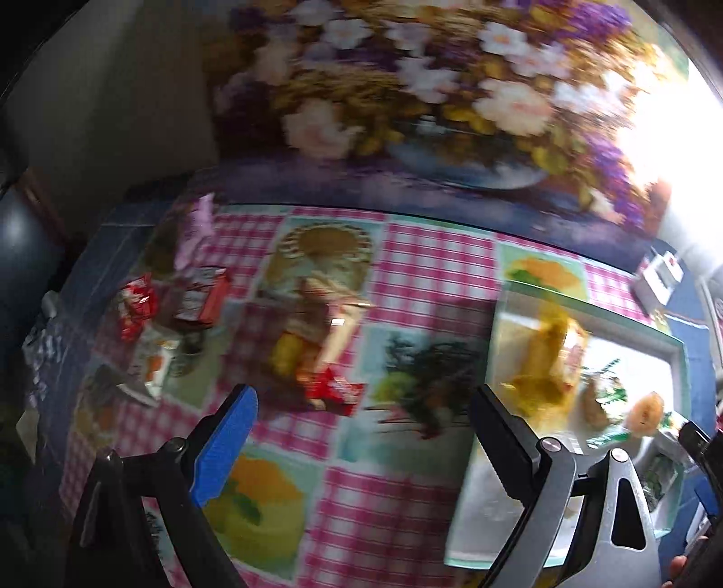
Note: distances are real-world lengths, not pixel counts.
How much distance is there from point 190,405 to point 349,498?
0.553ft

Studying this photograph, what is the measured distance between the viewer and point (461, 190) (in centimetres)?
26.1

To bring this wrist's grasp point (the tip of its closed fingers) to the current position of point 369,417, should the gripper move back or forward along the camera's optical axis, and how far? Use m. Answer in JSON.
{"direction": "forward", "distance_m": 0.075}

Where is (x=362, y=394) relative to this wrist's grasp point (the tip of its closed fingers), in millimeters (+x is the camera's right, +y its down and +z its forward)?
(2, 32, 84)

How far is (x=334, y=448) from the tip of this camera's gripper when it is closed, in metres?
0.099

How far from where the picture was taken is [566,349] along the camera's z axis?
162mm

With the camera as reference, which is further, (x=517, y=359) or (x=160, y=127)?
(x=160, y=127)

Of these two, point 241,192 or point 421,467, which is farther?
point 241,192

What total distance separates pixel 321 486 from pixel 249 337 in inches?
5.85

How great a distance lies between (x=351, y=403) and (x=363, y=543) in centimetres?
11.6

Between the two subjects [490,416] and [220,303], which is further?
[220,303]

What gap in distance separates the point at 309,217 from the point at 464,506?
33.1 cm

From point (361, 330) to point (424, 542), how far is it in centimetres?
18.7

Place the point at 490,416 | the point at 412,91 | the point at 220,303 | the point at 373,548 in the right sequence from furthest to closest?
the point at 220,303 → the point at 412,91 → the point at 373,548 → the point at 490,416

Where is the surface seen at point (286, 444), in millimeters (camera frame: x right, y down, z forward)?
(-59, 107, 199)

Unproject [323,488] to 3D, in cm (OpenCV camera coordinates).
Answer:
(-2.8, 13.6, 18.0)

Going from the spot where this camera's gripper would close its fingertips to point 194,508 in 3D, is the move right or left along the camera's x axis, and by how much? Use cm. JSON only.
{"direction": "left", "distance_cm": 3.9}

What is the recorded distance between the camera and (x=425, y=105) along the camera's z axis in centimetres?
20.7

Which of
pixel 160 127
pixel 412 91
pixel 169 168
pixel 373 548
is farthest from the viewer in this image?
pixel 169 168

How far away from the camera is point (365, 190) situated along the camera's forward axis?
0.964 feet

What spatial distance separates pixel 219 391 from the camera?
0.735 feet

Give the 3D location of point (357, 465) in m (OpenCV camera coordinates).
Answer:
(-0.002, 0.118, 0.187)

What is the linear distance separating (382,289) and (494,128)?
19.7 centimetres

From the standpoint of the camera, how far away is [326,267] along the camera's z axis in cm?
27.7

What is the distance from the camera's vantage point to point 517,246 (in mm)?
271

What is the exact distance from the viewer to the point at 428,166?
0.833 ft

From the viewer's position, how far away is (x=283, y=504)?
6.85 inches
